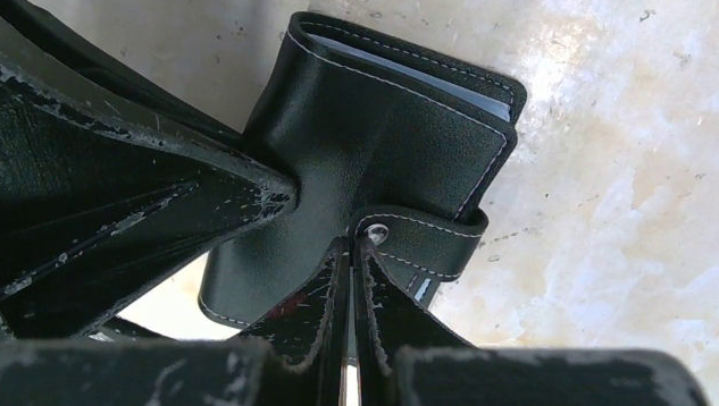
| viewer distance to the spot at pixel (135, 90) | 4.7 in |
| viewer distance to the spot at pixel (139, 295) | 5.0 in |
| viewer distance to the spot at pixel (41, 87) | 3.1 in |
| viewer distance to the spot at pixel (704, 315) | 6.9 in |
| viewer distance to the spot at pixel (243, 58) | 6.0 in |
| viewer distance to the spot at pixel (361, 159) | 5.5 in |
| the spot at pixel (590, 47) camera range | 5.5 in |
